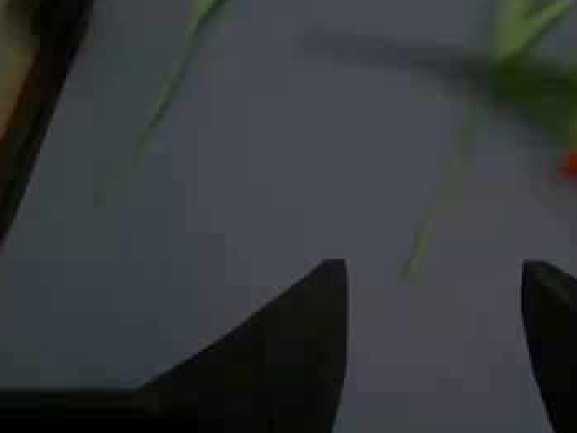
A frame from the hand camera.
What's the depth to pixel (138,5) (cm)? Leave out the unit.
47.6
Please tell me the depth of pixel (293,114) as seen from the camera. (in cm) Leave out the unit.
40.6
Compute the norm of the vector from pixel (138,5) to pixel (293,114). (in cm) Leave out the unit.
17.9
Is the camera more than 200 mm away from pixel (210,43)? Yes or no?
Yes
